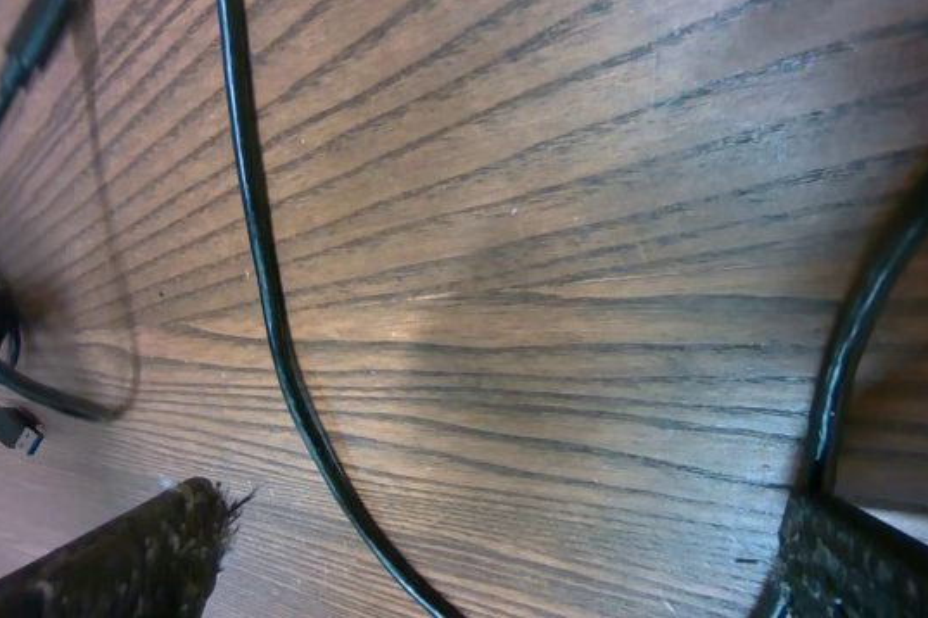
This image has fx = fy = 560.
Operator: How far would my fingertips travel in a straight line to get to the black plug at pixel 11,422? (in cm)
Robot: Around 36.8 cm
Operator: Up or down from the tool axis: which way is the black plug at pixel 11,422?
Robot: Down
